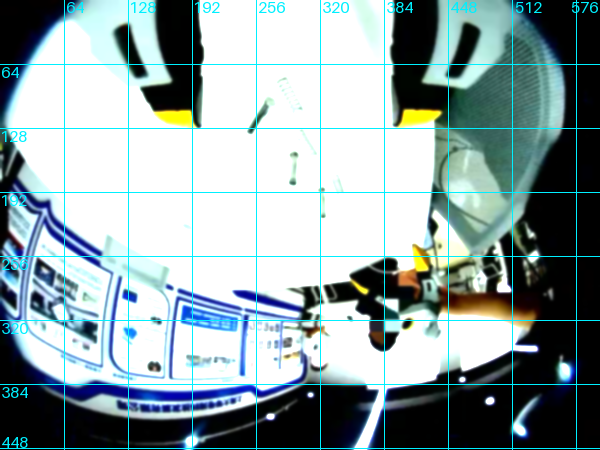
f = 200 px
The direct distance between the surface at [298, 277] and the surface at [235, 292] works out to 232.5cm.
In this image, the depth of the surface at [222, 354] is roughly 212.0cm.
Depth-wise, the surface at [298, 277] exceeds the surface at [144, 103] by 67.0cm.
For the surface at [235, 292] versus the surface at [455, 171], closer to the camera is the surface at [455, 171].
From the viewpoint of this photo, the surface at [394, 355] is 321.5cm away.
